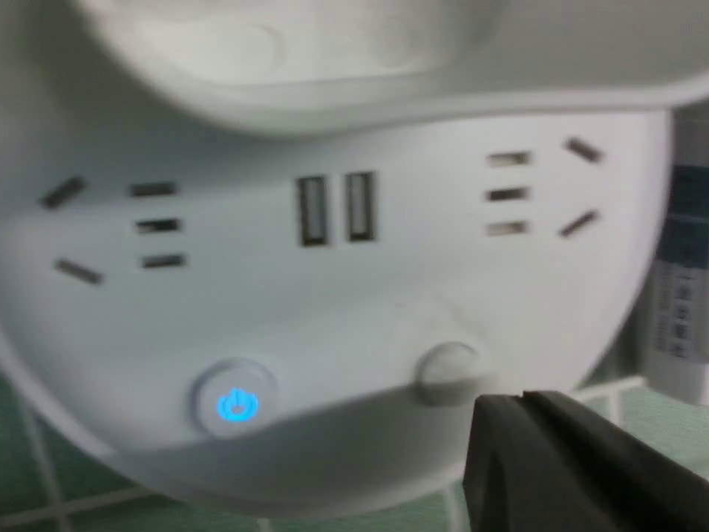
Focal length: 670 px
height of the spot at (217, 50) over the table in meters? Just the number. 0.029
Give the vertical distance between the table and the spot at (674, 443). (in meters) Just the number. 0.000
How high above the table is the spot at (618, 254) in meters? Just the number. 0.028
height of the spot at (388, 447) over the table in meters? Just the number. 0.030
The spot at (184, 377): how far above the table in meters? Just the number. 0.031
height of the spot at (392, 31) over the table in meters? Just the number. 0.027
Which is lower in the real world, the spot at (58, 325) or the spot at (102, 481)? spot at (102, 481)
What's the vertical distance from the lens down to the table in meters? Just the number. 0.144
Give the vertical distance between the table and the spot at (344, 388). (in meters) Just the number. 0.031
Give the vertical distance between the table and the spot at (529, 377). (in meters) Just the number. 0.030
